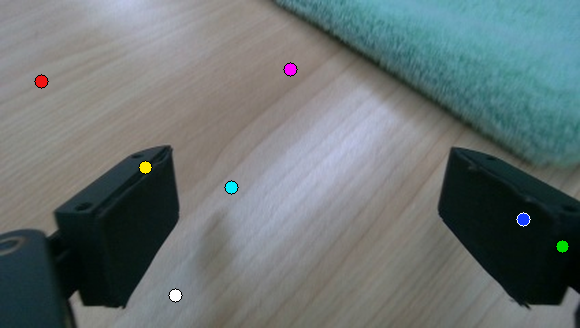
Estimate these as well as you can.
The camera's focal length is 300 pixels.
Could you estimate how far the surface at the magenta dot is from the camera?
Around 155 millimetres.
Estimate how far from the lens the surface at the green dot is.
61 millimetres or so.
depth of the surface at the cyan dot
About 127 millimetres.
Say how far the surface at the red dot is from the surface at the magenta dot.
Close to 131 millimetres.
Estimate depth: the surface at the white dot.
Approximately 109 millimetres.
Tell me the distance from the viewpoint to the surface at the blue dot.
It's 67 millimetres away.
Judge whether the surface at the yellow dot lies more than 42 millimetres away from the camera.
Yep
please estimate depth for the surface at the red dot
155 millimetres.
